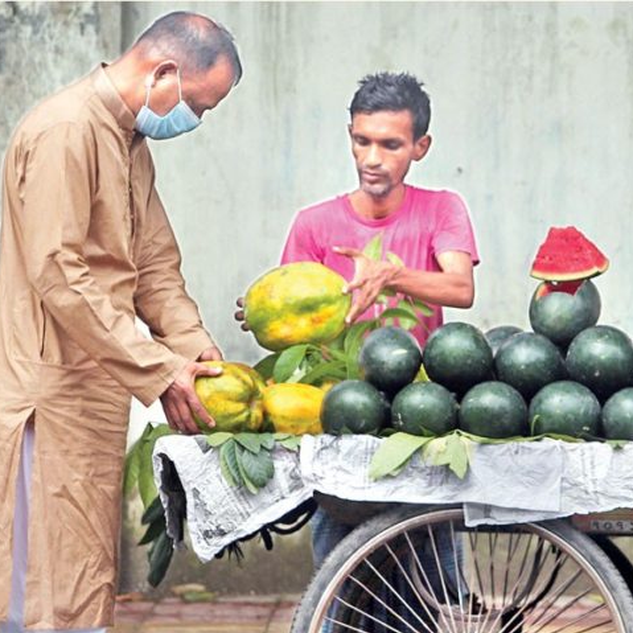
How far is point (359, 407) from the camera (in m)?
4.90
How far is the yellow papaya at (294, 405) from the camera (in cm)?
502.0
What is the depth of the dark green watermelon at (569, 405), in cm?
481.6
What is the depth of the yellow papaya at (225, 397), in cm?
494.9
